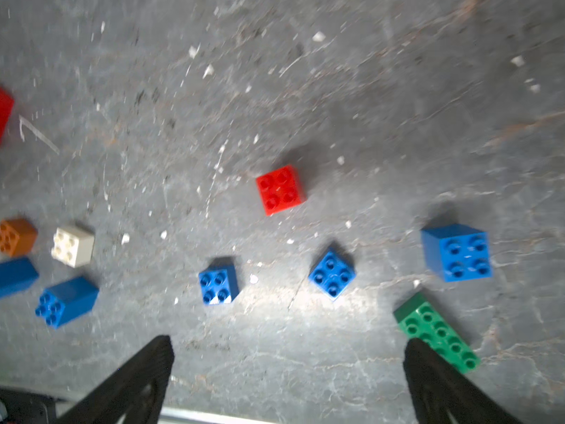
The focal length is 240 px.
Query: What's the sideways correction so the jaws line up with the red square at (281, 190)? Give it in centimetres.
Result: left by 1.0
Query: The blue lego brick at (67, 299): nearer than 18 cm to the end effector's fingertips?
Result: No.
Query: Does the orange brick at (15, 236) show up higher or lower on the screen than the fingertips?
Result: Higher.
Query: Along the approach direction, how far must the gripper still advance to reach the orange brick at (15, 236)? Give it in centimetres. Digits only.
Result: 18.0
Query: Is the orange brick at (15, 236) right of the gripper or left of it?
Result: left
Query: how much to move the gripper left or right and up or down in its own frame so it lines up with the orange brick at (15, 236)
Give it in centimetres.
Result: left by 33.8 and down by 6.5
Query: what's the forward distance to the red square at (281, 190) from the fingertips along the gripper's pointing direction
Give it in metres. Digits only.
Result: 0.122
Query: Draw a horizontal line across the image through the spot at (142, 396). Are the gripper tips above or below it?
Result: Above.
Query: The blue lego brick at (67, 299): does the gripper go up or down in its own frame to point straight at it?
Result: down
